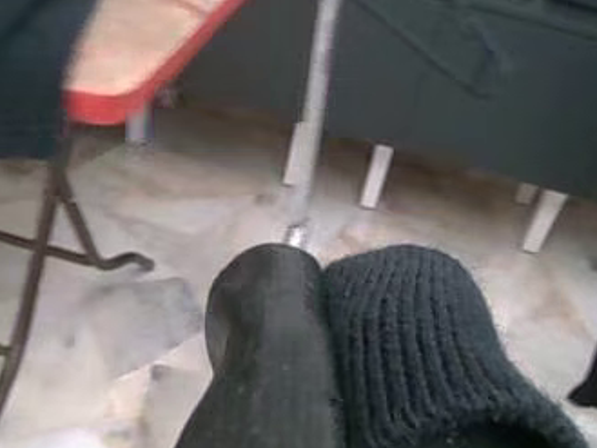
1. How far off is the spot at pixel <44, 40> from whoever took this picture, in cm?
37.5
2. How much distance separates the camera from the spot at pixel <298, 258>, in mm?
90
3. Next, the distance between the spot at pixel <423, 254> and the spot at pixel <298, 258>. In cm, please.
1.5
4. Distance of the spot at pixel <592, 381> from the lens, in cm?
116.3
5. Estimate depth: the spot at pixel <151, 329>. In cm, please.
123.8
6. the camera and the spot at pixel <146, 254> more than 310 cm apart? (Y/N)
N
